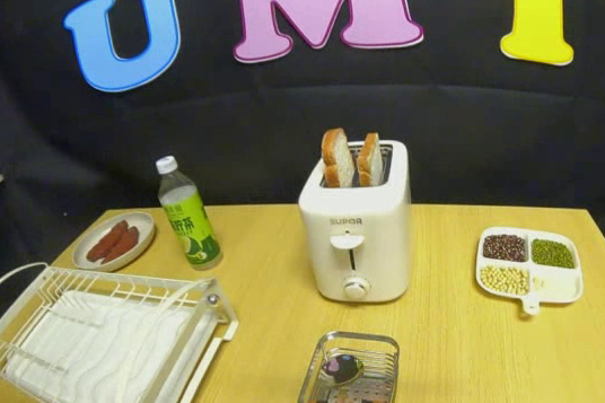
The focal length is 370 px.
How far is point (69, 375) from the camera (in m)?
0.386
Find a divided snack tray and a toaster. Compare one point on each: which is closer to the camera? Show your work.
Divided snack tray: pixel (547, 283), depth: about 43.3 cm
Toaster: pixel (357, 216), depth: about 38.1 cm
Compare the depths: 38.1 < 43.3
Answer: toaster
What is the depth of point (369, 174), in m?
0.423
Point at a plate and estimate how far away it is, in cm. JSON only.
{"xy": [141, 221], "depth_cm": 68.6}
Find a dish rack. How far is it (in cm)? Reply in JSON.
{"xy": [101, 342], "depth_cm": 43.5}
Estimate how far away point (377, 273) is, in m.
0.428
